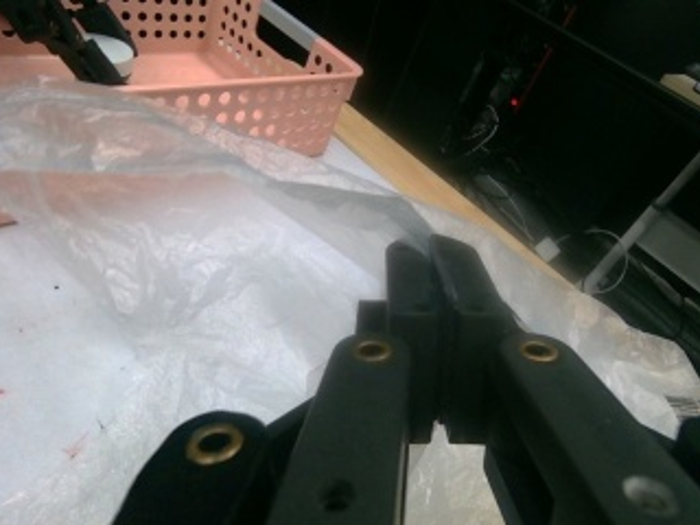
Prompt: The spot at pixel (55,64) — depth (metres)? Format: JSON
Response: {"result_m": 0.420}

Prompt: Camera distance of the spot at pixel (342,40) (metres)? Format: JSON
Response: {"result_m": 1.440}

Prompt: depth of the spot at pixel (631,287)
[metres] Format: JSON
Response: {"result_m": 1.686}

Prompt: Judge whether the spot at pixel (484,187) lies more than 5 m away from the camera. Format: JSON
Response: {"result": false}

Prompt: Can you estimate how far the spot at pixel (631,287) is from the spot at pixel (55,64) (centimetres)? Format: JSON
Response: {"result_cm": 183.1}

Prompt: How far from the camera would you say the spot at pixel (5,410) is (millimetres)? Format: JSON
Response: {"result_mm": 215}

